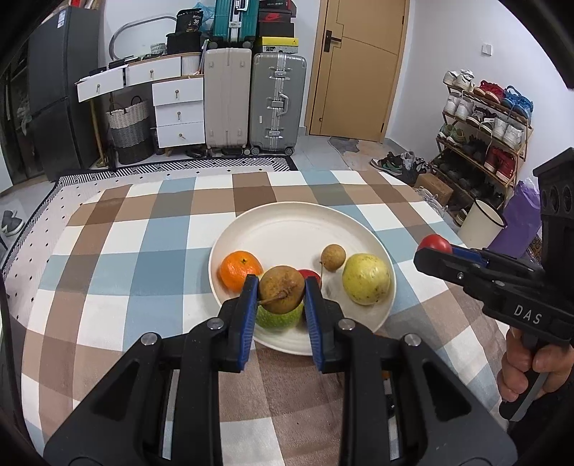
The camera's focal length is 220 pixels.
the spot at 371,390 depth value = 5 centimeters
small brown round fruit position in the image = 332,256
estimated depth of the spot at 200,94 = 136 centimeters
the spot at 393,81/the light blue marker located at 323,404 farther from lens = light blue marker not found
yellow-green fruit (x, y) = 366,279
